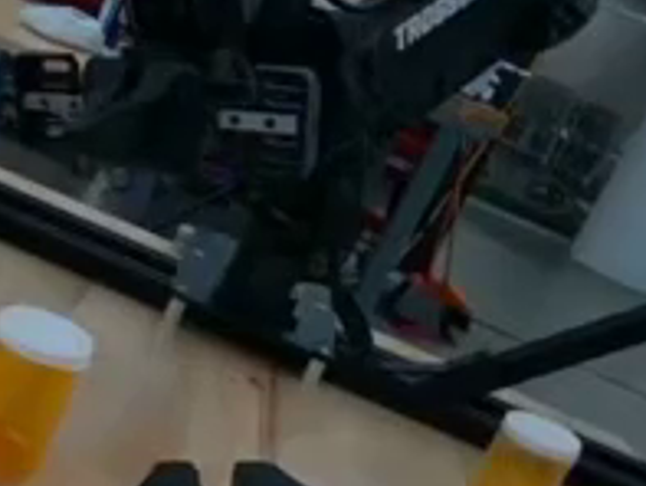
Question: Distance from camera to the spot at pixel (536, 211) minus distance to the spot at pixel (54, 132): what is it in cm? Round it. Number only.
Answer: 473

Question: how much behind the spot at pixel (267, 129) is the spot at pixel (555, 27)
Use cm. Round it. Number only.
Answer: 28

Question: Guess how far the spot at pixel (34, 343) is from the lens. Use cm. Round it. Number only.
Answer: 44

